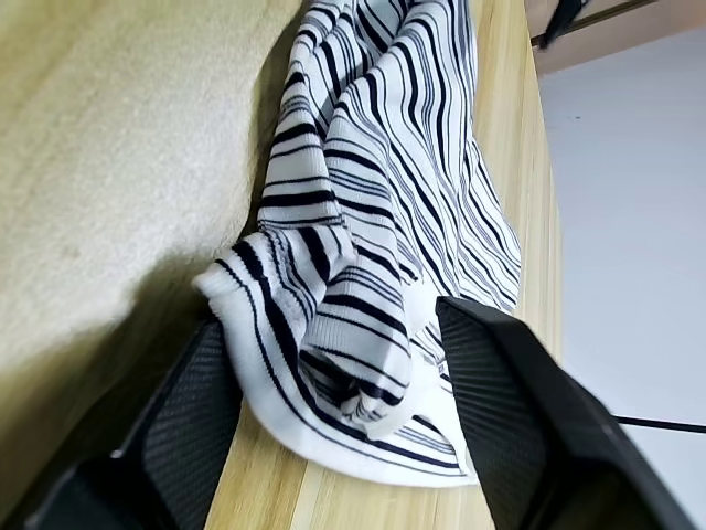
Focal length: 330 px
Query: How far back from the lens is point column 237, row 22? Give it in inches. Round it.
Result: Approximately 4 inches.
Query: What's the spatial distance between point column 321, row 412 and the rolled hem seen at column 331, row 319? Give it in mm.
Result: Around 28 millimetres.
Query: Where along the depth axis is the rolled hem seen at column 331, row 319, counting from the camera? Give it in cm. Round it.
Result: 10 centimetres from the camera.
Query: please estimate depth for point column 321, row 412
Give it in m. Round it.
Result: Maybe 0.10 metres.
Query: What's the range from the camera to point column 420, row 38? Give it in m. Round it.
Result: 0.16 metres, roughly.
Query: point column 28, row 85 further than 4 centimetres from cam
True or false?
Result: true
